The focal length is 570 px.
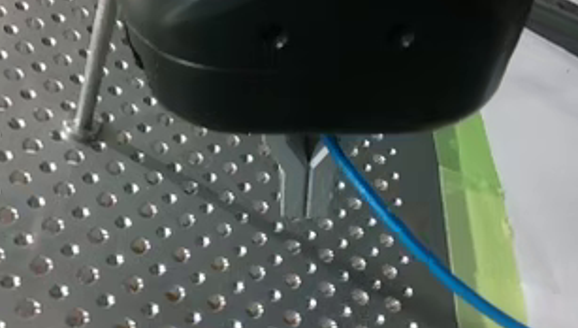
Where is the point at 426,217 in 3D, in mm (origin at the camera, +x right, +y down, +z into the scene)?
(86, 34, 362)

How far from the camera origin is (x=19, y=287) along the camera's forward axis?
0.780ft

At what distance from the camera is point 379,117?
94mm

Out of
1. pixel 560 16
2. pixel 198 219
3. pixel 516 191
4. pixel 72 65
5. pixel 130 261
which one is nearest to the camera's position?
pixel 130 261

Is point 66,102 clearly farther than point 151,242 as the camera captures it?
Yes

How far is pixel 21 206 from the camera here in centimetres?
25.7

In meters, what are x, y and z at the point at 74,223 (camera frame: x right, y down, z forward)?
(-0.100, 0.028, 0.263)

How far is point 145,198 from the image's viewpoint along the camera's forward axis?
287 millimetres

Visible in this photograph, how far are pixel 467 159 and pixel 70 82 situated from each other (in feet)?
0.881

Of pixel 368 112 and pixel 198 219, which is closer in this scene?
pixel 368 112

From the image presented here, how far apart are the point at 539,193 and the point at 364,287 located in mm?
184

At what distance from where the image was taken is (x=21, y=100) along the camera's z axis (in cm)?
28.7

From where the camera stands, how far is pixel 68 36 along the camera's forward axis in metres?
0.325

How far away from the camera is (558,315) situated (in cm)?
36.2

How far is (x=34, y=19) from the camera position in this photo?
319 mm

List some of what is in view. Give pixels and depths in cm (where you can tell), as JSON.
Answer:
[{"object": "upright post", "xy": [95, 51], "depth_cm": 24.9}, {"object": "blue cable", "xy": [422, 257]}]

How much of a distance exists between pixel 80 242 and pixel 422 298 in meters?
0.188
